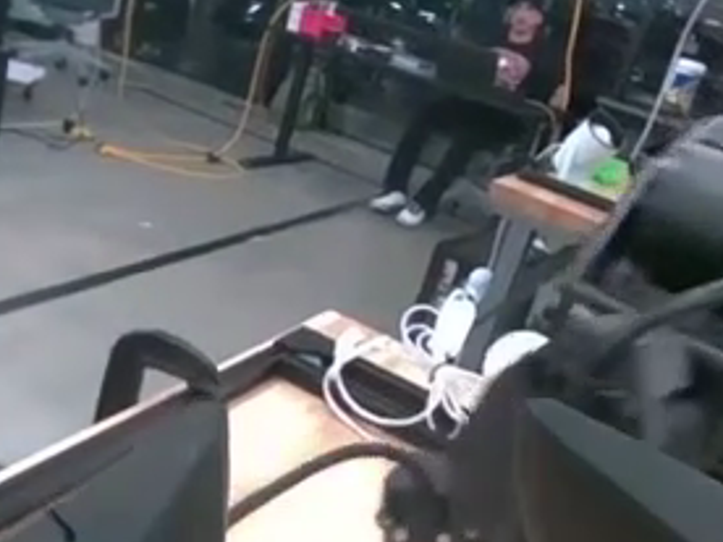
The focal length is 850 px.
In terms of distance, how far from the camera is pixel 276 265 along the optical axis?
3.695m

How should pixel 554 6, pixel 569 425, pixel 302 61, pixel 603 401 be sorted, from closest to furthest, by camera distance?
pixel 569 425 < pixel 603 401 < pixel 554 6 < pixel 302 61

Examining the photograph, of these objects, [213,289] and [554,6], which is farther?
[554,6]

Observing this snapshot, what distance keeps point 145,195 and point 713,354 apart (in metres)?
4.014

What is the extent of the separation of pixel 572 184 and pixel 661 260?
2.018m

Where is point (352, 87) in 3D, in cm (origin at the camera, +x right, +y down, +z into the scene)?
(-6.7, -112.1, 523.4)

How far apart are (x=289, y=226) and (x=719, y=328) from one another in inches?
159.28

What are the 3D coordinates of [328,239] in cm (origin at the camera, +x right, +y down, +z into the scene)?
(-17.0, -15.3, 420.0)

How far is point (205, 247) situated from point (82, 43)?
206.9 cm

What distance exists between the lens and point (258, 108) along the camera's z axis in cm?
536.3

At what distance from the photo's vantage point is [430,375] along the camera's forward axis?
0.784 m

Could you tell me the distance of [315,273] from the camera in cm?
371.9

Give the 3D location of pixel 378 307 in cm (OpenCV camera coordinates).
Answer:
(6.3, 15.4, 355.7)

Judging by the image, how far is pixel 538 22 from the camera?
13.604 feet

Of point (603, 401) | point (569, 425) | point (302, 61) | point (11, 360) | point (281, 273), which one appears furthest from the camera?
point (302, 61)

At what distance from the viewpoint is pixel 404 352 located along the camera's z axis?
0.807 m

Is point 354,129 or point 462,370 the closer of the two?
point 462,370

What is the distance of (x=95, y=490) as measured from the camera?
0.075 m

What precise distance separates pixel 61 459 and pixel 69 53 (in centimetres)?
492.2

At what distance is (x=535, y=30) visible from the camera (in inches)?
163.30

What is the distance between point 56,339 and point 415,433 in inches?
82.76

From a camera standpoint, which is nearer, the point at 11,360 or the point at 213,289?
the point at 11,360

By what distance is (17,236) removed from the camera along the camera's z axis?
126.42 inches
